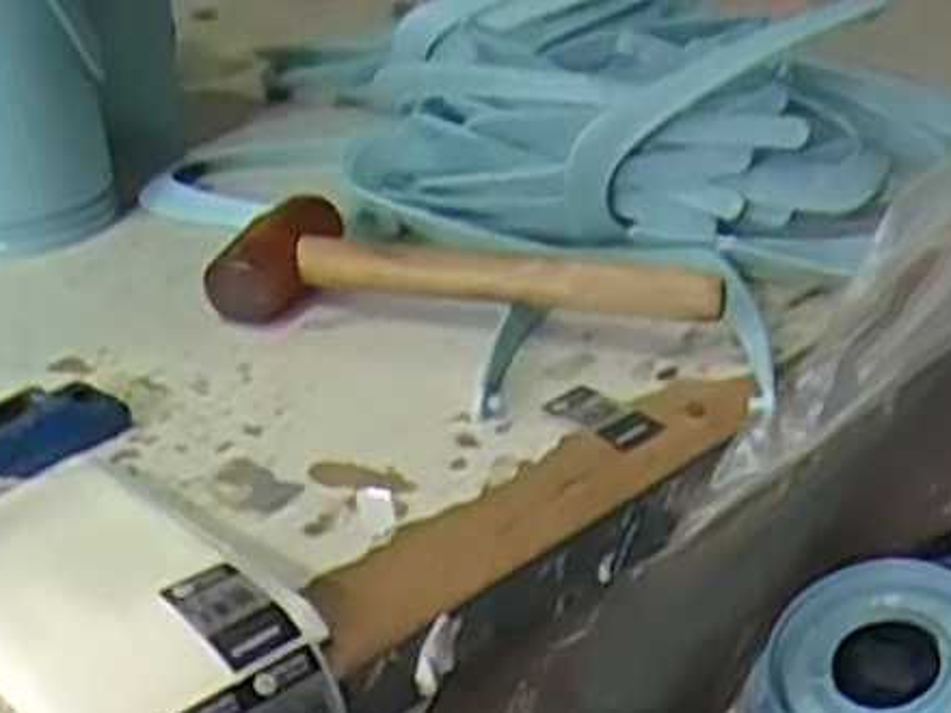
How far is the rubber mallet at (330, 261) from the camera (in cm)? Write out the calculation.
Opposite edges: (202, 281), (719, 278)
Real size ≈ 28.7 cm
Apparent size = √((719 - 202)² + (281 - 278)²) = 517 px
Focal length ≈ 1300 px
Distance = focal length · real size / apparent size = 1300 · 28.7 / 517 = 72.2 cm
